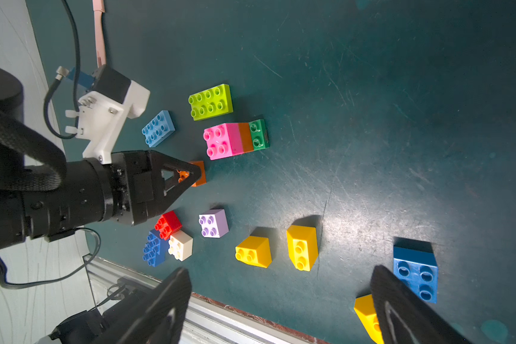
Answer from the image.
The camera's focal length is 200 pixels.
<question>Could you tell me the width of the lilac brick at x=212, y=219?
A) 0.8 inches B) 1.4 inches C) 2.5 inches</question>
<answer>B) 1.4 inches</answer>
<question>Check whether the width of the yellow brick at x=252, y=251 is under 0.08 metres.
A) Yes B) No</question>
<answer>A) Yes</answer>
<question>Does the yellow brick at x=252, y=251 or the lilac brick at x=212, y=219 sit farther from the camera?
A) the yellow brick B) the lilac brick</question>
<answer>B) the lilac brick</answer>
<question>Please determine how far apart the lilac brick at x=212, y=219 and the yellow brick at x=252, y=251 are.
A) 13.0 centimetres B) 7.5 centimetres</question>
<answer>B) 7.5 centimetres</answer>
